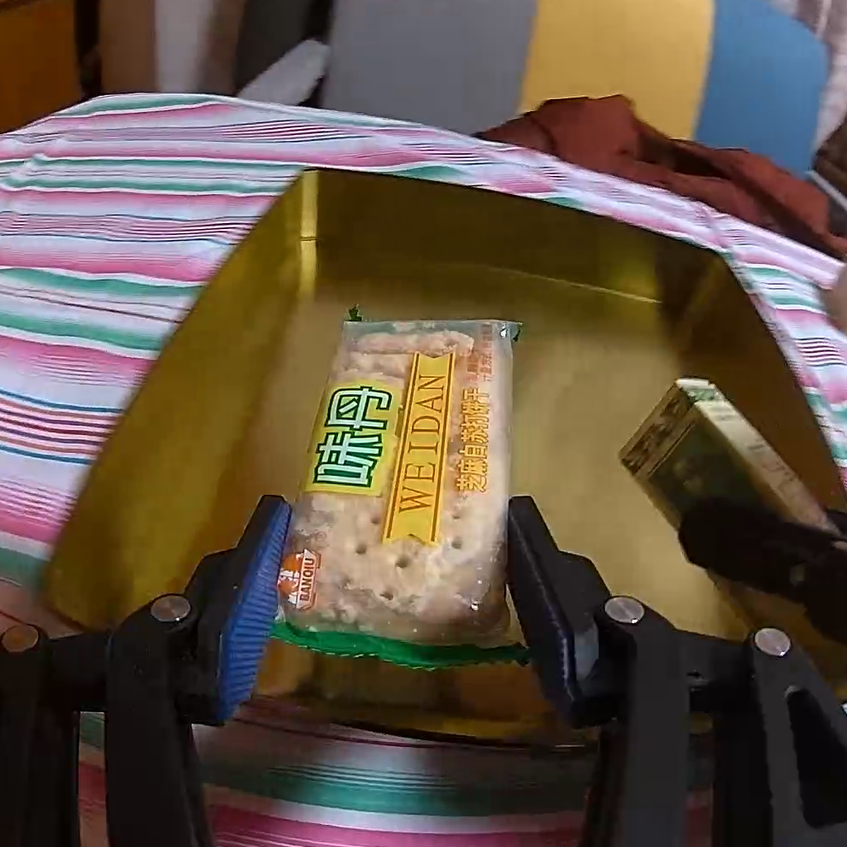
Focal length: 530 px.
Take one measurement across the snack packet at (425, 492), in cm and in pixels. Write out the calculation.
Real span ~ 4.7 cm
Edges: (301, 492), (507, 493)
Span in pixels = sqrt((507 - 301)**2 + (493 - 492)**2) = 206 px
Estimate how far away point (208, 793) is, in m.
0.11
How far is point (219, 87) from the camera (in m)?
1.17
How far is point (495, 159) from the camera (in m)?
0.44
